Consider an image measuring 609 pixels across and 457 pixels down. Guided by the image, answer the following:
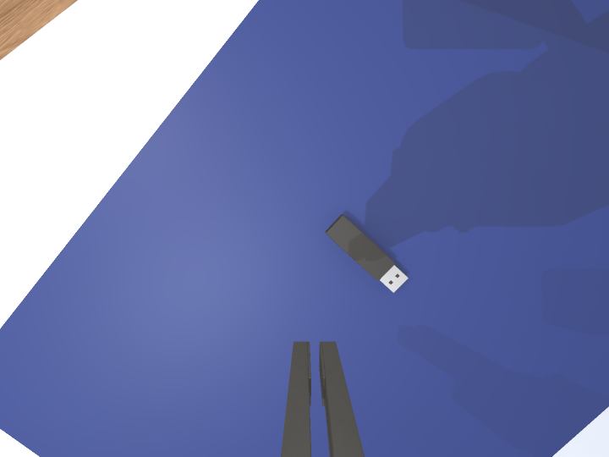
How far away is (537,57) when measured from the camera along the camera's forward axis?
0.531 ft

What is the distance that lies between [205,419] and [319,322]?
9.6 centimetres

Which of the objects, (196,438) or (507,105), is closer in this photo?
(507,105)

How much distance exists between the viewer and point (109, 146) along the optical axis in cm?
17.0

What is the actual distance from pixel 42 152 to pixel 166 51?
0.090m

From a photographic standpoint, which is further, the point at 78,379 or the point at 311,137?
the point at 78,379

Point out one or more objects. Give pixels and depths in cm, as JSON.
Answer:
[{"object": "USB stick", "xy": [365, 253], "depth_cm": 16.9}]

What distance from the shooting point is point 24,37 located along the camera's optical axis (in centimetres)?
76.7

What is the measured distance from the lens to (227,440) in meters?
0.194

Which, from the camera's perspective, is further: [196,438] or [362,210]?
[196,438]

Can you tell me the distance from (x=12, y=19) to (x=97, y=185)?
0.985m

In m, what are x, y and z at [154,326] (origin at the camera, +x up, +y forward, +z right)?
(-0.059, 0.183, -0.090)

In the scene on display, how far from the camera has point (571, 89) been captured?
16.4 cm

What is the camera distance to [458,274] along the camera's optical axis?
0.179 m

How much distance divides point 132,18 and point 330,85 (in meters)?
0.110

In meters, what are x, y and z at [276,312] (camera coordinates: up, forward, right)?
(-0.050, 0.182, -0.017)

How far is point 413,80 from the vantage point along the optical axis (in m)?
0.164

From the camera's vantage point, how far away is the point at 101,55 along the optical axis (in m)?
0.163
